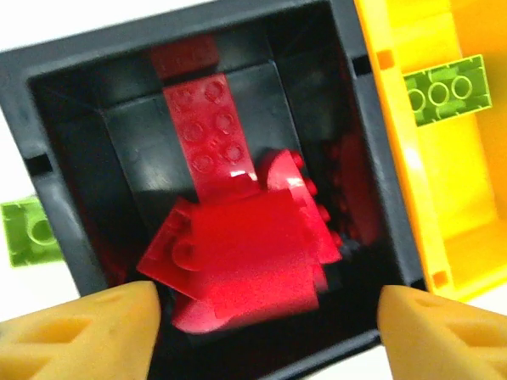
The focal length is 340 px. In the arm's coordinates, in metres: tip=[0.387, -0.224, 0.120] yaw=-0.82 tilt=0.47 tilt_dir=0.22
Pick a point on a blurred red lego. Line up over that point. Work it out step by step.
Blurred red lego: at (246, 271)
Where the gripper would land: (239, 254)
Gap right in the picture ≈ 0.002 m
Gap up in the picture ≈ -0.006 m
Picture right, in the arm's axes = (cos(yaw), sin(yaw)) = (cos(-0.82), sin(-0.82)) = (0.682, -0.731)
Picture up, in the arm's axes = (-sin(yaw), cos(yaw)) = (0.731, 0.682)
Move = gap right · picture right + gap up · picture up = 0.002 · (0.682, -0.731) + (-0.006) · (0.731, 0.682) = (-0.003, -0.006) m
Goal = tip + move = (0.387, -0.224) + (-0.003, -0.006) = (0.384, -0.230) m
Distance to move = √((-0.003)² + (-0.006)²) = 0.007 m
Lined up to begin with (within 0.02 m)? 0.007 < 0.02, so yes
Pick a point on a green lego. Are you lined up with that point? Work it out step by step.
Green lego: at (446, 92)
Where the gripper would land: (239, 254)
Gap right in the picture ≈ 0.122 m
Gap up in the picture ≈ 0.080 m
Picture right, in the arm's axes = (cos(yaw), sin(yaw)) = (cos(-0.82), sin(-0.82)) = (0.682, -0.731)
Picture up, in the arm's axes = (-sin(yaw), cos(yaw)) = (0.731, 0.682)
Move = gap right · picture right + gap up · picture up = 0.122 · (0.682, -0.731) + 0.080 · (0.731, 0.682) = (0.142, -0.035) m
Goal = tip + move = (0.387, -0.224) + (0.142, -0.035) = (0.529, -0.259) m
Distance to move = √(0.142² + (-0.035)²) = 0.146 m
Lined up (within 0.02 m)? 0.146 ≥ 0.02, so no
